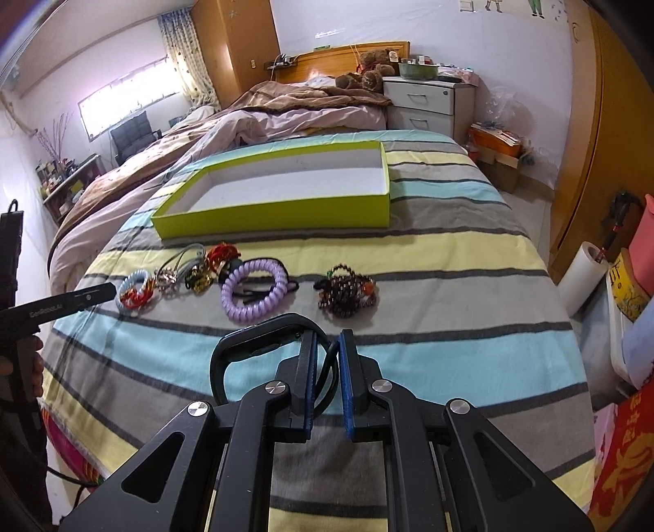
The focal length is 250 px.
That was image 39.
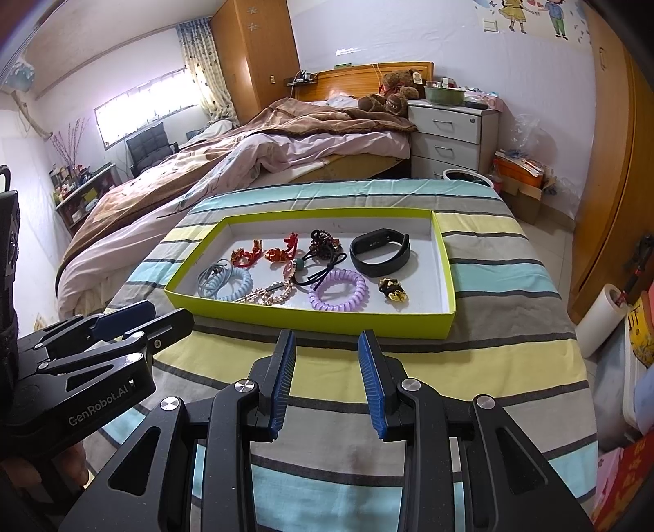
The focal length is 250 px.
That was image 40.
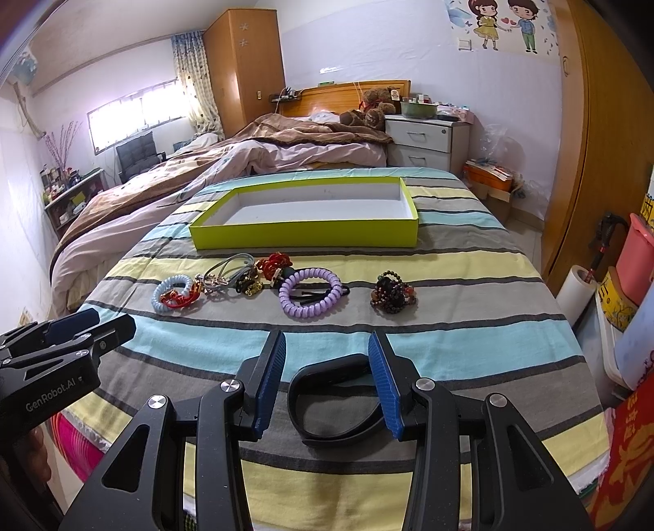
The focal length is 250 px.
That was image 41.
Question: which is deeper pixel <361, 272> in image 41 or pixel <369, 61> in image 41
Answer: Pixel <369, 61> in image 41.

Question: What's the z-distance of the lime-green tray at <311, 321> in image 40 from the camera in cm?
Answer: 19.7 cm.

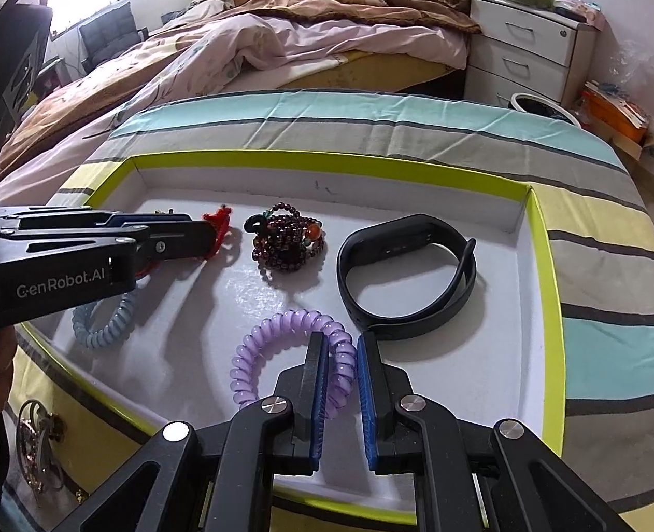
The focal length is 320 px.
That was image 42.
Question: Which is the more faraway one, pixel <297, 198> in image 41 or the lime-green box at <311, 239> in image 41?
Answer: Pixel <297, 198> in image 41.

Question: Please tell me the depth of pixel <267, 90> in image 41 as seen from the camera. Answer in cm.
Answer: 204.6 cm.

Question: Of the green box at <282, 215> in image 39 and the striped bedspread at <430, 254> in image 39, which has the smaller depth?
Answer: The striped bedspread.

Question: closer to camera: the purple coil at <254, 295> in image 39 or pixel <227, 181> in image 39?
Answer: The purple coil at <254, 295> in image 39.

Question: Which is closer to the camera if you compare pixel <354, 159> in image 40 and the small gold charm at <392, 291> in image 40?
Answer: The small gold charm at <392, 291> in image 40.

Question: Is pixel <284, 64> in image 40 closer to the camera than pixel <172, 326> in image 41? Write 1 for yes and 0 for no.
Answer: 0

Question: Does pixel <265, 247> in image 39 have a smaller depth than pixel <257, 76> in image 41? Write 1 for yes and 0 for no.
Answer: 1

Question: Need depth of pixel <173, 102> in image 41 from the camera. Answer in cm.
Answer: 203.1 cm.

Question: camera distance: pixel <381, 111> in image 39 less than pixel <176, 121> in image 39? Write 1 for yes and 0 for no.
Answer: 1

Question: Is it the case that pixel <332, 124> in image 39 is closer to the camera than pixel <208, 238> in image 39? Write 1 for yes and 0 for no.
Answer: 0

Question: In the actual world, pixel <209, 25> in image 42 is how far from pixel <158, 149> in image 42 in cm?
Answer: 155.8 cm.

